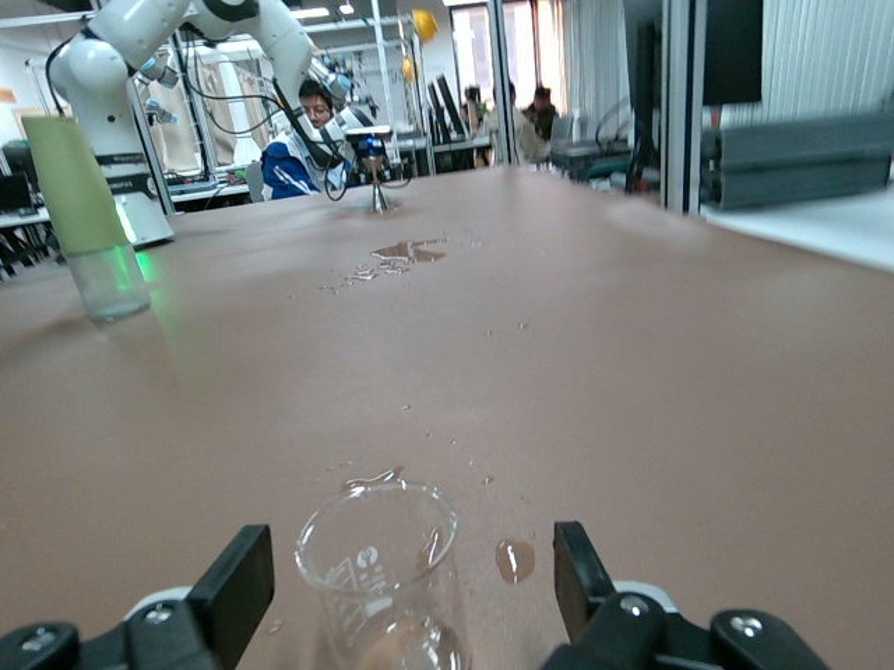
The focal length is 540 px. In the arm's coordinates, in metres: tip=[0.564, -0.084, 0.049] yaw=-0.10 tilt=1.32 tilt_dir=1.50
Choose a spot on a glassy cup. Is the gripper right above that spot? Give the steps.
Glassy cup: pixel (373, 554)
Where the gripper would land: below the picture
Offset right in the picture: about -0.029 m
Offset up in the picture: about 0.058 m
Picture right, in the arm's axes = (cos(yaw), sin(yaw)) = (cos(-0.10), sin(-0.10)) = (0.995, -0.100)
Picture up, in the arm's axes = (-sin(yaw), cos(yaw)) = (0.100, 0.995)
Move = offset right * picture right + offset up * picture up = -0.029 * (0.995, -0.100) + 0.058 * (0.100, 0.995) = (-0.023, 0.061) m
New position = tip + move = (0.564, -0.084) + (-0.023, 0.061) = (0.541, -0.023) m
Distance to move = sqrt((-0.023)^2 + 0.061^2) = 0.065 m
Lined up (within 0.02 m)? 0.065 >= 0.02, so no
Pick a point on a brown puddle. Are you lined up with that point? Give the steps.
Brown puddle: pixel (513, 552)
Where the gripper would land: below the picture
Offset right in the picture: about 0.033 m
Offset up in the picture: about 0.052 m
Picture right, in the arm's axes = (cos(yaw), sin(yaw)) = (cos(-0.10), sin(-0.10)) = (0.995, -0.100)
Picture up, in the arm's axes = (-sin(yaw), cos(yaw)) = (0.100, 0.995)
Move = offset right * picture right + offset up * picture up = 0.033 * (0.995, -0.100) + 0.052 * (0.100, 0.995) = (0.038, 0.048) m
New position = tip + move = (0.564, -0.084) + (0.038, 0.048) = (0.602, -0.036) m
Distance to move = sqrt(0.038^2 + 0.048^2) = 0.061 m
Lined up (within 0.02 m)? 0.061 >= 0.02, so no
